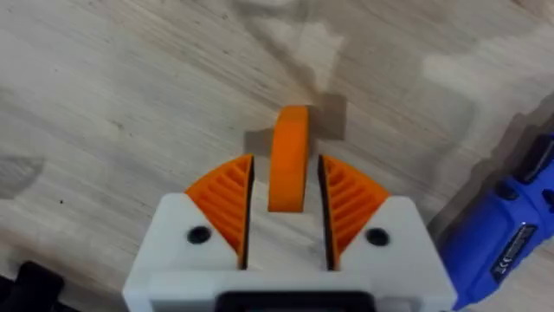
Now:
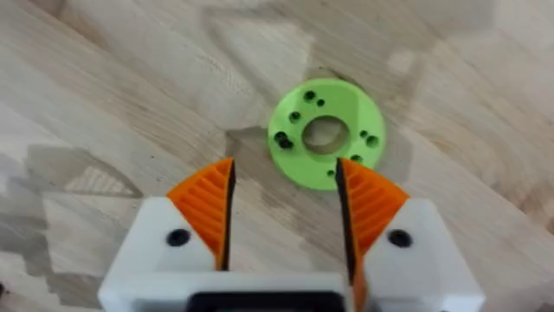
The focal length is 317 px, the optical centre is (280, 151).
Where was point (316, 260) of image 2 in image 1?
[213, 97]
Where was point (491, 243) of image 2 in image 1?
[426, 32]
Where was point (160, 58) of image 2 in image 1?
out of view
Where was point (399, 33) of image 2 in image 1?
out of view
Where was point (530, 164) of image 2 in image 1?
out of view
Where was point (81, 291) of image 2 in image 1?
out of view
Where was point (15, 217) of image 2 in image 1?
out of view
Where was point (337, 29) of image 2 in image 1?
out of view
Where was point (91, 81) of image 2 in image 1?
out of view
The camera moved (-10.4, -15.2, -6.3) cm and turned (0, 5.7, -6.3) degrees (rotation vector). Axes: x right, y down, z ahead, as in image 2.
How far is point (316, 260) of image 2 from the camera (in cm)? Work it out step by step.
Match in image 1: (213, 97)
Lens distortion: small
Without the rotation = (213, 97) rotated by (0, -5.7, 6.3) degrees = (186, 87)
Disparity in y = 87 − 260 = -173 px
Pixels from centre = 87 − 151 = -64 px
Depth = (focal length × move down − pixels from centre × move ahead) / disparity = (317 × (-15.2) − (-64) × (-6.3)) / (-173) = (-4818.4 − 403.2) / (-173) = -5221.6 / (-173) = 30.2 cm
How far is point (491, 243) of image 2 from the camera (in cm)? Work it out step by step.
Match in image 1: (426, 32)
Lens distortion: small
Without the rotation = (426, 32) rotated by (0, -5.7, 6.3) degrees = (401, 51)
Disparity in y = 51 − 243 = -192 px
Pixels from centre = 51 − 151 = -100 px
Depth = (focal length × move down − pixels from centre × move ahead) / disparity = (317 × (-15.2) − (-100) × (-6.3)) / (-192) = (-4818.4 − 630) / (-192) = -5448.4 / (-192) = 28.4 cm
